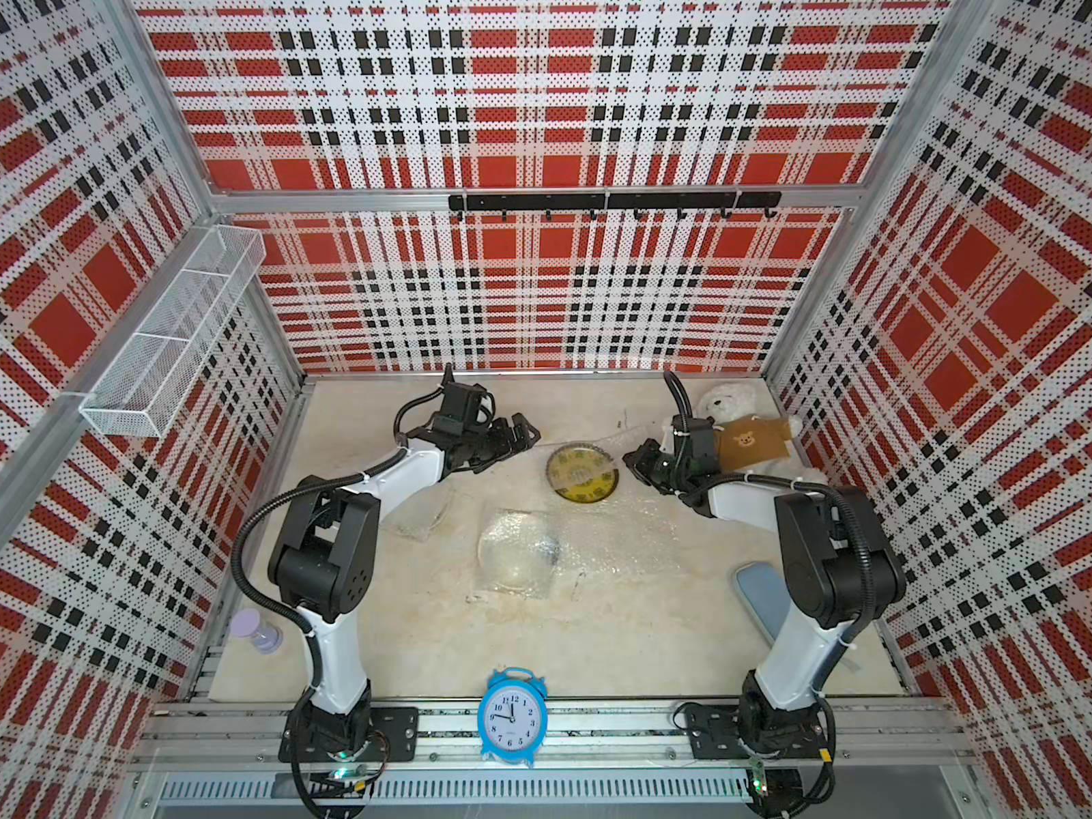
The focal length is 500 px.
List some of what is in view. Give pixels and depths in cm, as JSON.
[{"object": "black hook rail", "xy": [636, 203], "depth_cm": 90.4}, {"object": "blue alarm clock", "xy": [512, 706], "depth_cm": 75.0}, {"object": "white wire mesh basket", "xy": [140, 394], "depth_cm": 69.4}]
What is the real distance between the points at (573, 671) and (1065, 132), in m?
0.967
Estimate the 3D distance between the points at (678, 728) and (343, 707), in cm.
48.9
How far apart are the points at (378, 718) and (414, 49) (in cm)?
100.9
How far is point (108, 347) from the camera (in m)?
0.683
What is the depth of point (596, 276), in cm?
107.7
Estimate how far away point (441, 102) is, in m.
0.807
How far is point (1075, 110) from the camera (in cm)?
59.2
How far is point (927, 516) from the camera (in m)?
0.811
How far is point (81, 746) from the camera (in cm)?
65.0
